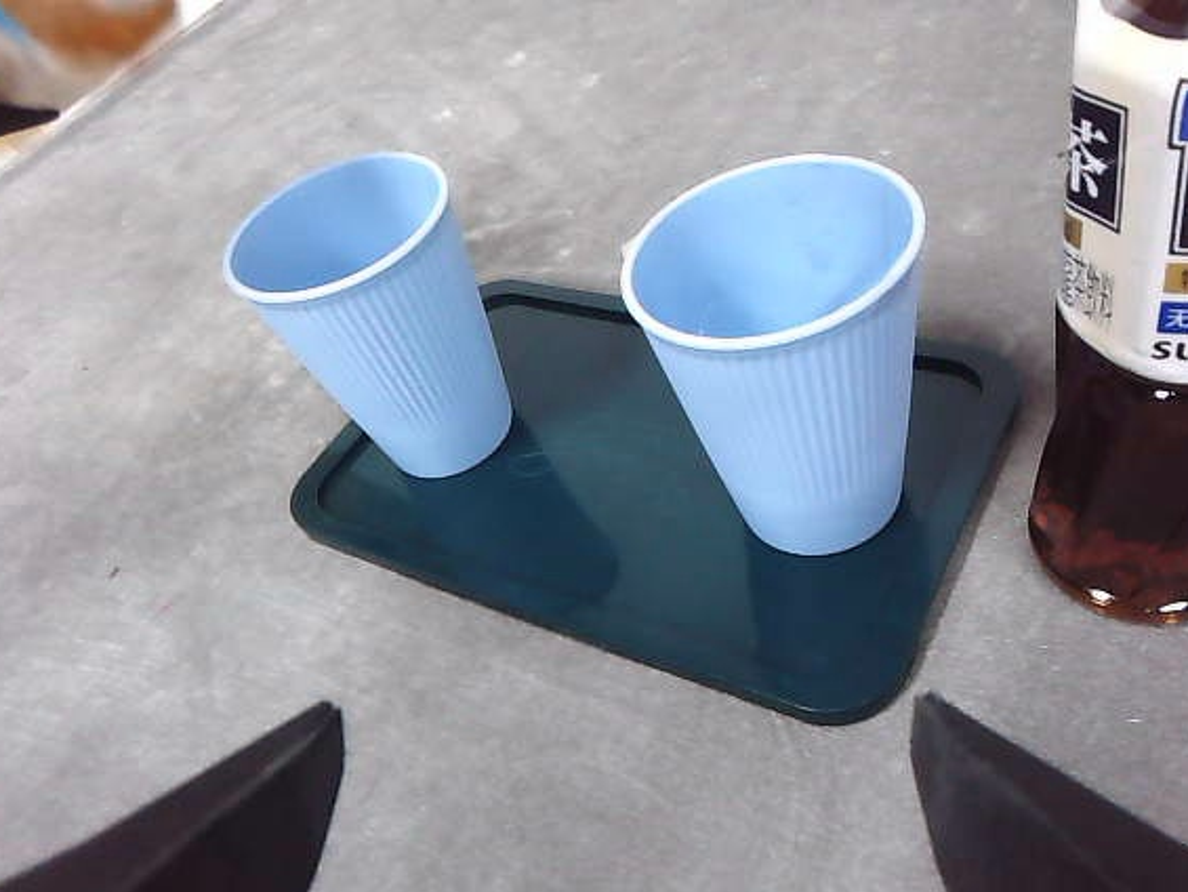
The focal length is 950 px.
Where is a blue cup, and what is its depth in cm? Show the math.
Location: (326, 230)
Endpoints: (318, 171), (408, 472)
Size in the image = sqrt((408 - 318)**2 + (472 - 171)**2) = 314 px
Real size ~ 12.2 cm
Distance from the camera = focal length * real size / size in the image = 950 * 12.2 / 314 = 36.9 cm
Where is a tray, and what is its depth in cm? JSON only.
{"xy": [598, 526], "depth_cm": 36.1}
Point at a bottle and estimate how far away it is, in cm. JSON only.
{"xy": [1153, 503], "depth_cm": 24.7}
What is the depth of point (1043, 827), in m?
0.089
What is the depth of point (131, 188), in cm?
68.6
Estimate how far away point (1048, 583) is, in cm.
30.1
